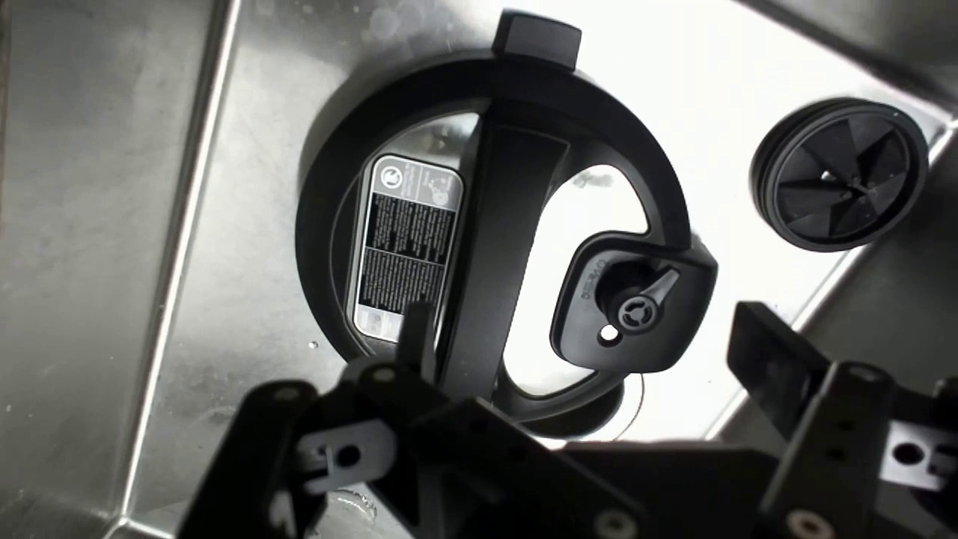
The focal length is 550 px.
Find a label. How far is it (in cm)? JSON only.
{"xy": [417, 188], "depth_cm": 27.9}
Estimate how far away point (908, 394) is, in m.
0.118
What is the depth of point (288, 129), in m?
0.316
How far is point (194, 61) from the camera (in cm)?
28.4
